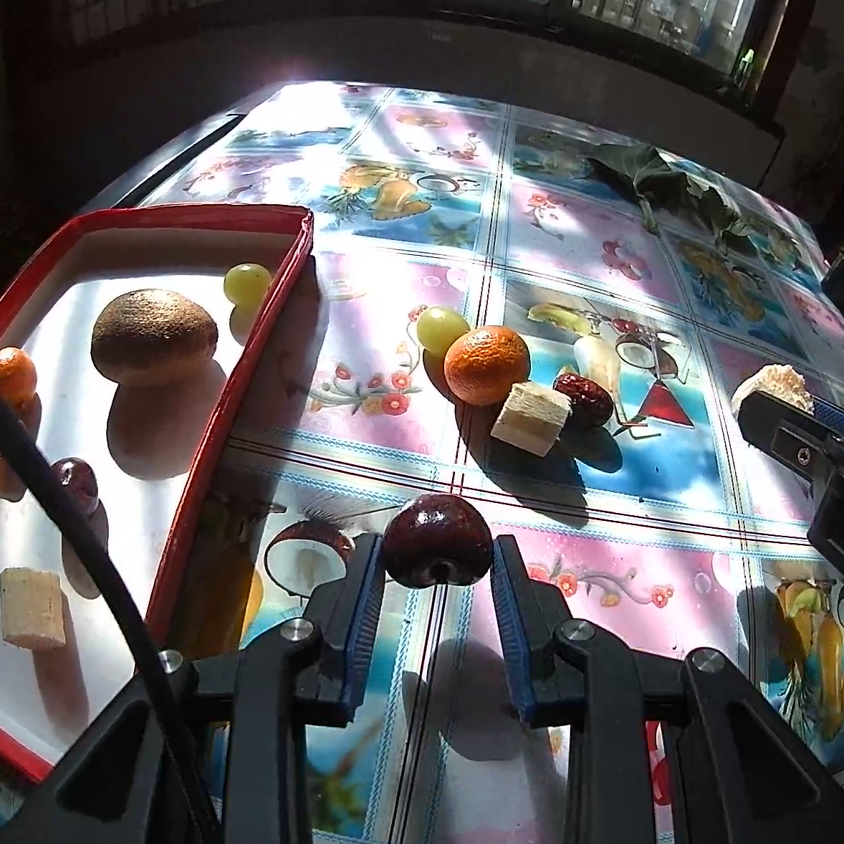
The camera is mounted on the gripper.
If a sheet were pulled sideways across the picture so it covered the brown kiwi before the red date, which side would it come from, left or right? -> Left
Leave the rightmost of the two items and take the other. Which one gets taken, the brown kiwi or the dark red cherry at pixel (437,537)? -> The brown kiwi
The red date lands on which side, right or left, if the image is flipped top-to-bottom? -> Right
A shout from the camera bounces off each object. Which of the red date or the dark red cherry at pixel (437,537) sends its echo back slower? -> The red date
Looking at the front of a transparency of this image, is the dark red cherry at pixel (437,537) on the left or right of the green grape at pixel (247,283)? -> Right
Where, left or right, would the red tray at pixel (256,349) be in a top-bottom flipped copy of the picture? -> Left
